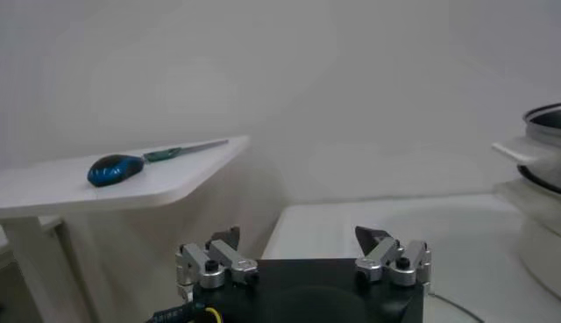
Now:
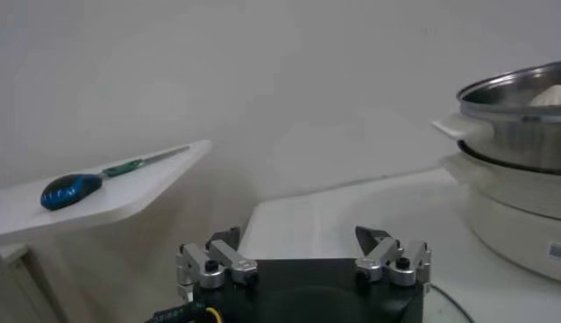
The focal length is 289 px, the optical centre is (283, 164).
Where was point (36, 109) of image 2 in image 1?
[88, 90]
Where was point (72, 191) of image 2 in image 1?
[117, 171]
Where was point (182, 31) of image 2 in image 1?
[235, 27]
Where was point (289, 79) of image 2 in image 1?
[335, 84]
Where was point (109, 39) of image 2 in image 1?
[164, 29]
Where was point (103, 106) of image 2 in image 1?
[150, 93]
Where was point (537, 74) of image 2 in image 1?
out of view
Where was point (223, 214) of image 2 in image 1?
[251, 213]
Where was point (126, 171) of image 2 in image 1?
[166, 158]
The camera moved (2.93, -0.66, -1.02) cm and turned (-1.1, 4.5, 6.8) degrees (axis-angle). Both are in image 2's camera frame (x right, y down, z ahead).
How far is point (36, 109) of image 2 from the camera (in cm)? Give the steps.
In image 1: (88, 90)
Lens distortion: small
Corrected for the turn = (88, 90) rotated by (1.1, -4.5, -6.8) degrees = (44, 106)
Disparity in x = 44 - 36 = 8 px, too small to triangulate
Depth by eye: about 72.2 cm
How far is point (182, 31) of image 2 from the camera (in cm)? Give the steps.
In image 1: (235, 27)
Lens distortion: small
Corrected for the turn = (235, 27) rotated by (1.1, -4.5, -6.8) degrees = (194, 26)
Disparity in x = 194 - 182 = 12 px
Pixels from centre = 194 - 283 = -89 px
Depth = (focal length * move right - pixels from centre * move ahead) / disparity = (289 * 2.93 - (-89) * (-1.02)) / 12 = (846.77 - 90.78) / 12 = 755.99 / 12 = 63.0 cm
